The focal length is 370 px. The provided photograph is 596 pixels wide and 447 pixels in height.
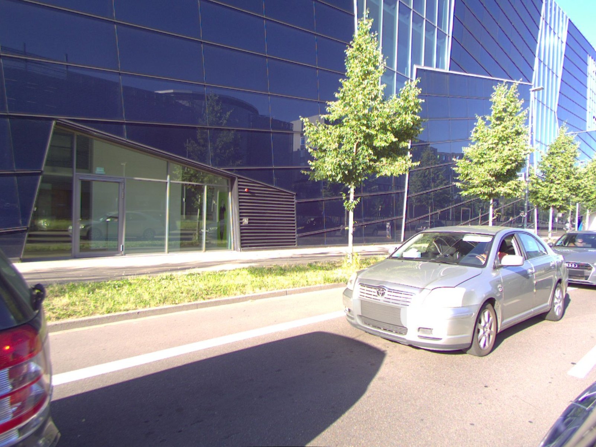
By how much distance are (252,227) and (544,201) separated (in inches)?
786

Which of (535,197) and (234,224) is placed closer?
(234,224)

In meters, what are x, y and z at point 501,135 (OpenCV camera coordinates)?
(9.00, -3.76, 16.61)

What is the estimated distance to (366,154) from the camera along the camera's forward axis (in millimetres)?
10245

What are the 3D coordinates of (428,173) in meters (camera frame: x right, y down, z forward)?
(7.62, -2.80, 21.82)

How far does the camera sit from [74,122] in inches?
381

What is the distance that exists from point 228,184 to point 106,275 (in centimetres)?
619

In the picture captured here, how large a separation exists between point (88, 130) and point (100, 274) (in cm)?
440

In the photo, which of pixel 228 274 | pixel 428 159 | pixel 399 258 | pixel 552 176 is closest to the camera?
pixel 399 258

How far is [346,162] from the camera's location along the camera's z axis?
993 cm

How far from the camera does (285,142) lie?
14.6 meters

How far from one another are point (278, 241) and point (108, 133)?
6.98 meters

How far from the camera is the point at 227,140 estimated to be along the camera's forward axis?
42.0ft

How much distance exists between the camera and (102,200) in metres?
12.1

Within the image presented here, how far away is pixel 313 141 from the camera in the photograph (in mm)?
11324

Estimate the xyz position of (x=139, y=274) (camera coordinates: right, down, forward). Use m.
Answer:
(-3.54, 1.10, 8.15)

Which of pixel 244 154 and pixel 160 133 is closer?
pixel 160 133

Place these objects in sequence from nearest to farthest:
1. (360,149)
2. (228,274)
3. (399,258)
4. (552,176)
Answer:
(399,258) → (228,274) → (360,149) → (552,176)

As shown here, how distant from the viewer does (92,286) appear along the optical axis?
6.81m

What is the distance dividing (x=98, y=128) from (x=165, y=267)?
4281 mm

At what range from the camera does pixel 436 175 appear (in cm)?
2245

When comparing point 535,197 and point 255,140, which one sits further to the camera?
point 535,197

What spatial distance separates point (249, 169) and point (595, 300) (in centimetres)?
1028
